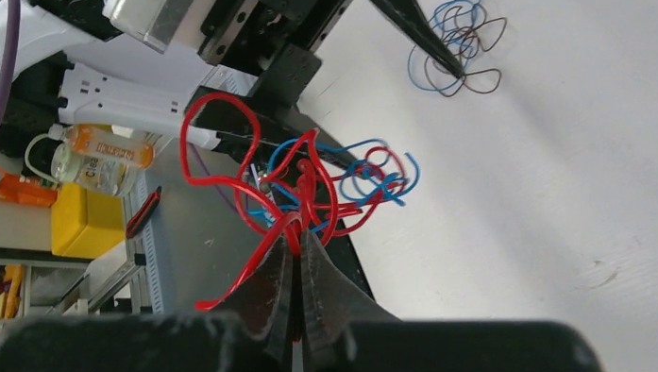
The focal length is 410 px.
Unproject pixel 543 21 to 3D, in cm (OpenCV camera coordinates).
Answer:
(23.5, -18.1, 46.4)

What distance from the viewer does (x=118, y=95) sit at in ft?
1.555

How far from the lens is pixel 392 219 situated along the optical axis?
20.82 inches

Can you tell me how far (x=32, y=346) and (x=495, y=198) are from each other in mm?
472

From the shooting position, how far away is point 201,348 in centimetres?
3.1

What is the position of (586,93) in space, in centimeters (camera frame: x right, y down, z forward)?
(25.7, -9.3, 42.4)

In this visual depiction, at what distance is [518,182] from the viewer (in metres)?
0.444

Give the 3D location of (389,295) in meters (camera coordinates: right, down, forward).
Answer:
(0.074, 0.135, 0.510)

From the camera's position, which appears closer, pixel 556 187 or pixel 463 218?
pixel 556 187

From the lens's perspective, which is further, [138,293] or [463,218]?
[138,293]

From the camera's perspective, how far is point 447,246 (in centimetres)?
47.8

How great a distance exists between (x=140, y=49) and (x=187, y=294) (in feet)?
1.625

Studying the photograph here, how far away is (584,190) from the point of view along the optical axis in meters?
0.406

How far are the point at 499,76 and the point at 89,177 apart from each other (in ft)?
2.996

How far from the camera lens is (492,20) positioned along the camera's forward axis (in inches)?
19.51

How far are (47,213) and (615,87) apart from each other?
300.4 cm

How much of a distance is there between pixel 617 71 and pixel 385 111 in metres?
0.256

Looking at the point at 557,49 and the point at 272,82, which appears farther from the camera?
the point at 557,49

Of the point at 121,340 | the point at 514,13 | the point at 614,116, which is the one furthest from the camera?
the point at 514,13

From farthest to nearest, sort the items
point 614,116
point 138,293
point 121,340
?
point 138,293, point 614,116, point 121,340

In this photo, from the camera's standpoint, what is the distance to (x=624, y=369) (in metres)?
0.362

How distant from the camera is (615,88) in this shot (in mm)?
410

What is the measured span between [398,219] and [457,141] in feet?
0.388
